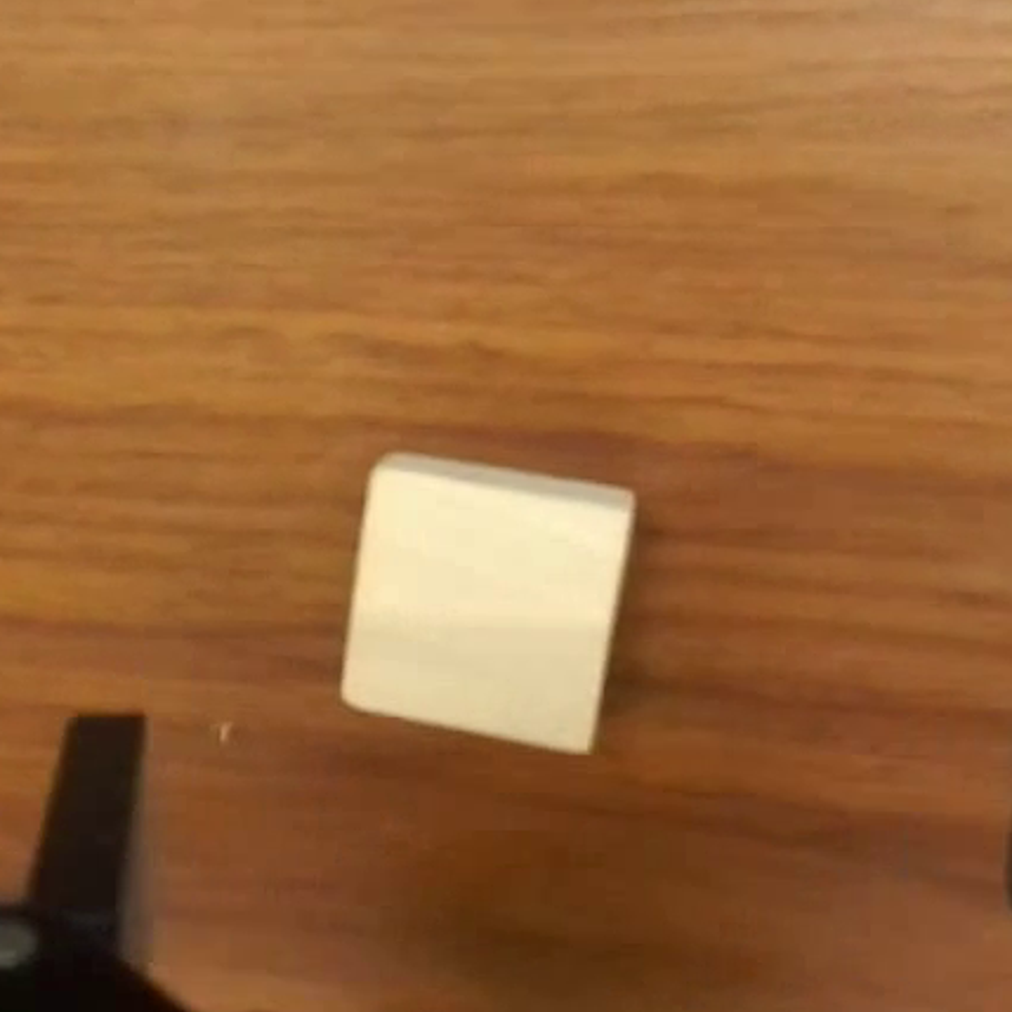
Looking at the small flat wooden block, how wide is it? Round it. roughly 3 centimetres
What is the distance between the camera and the small flat wooden block? Round it. roughly 22 centimetres
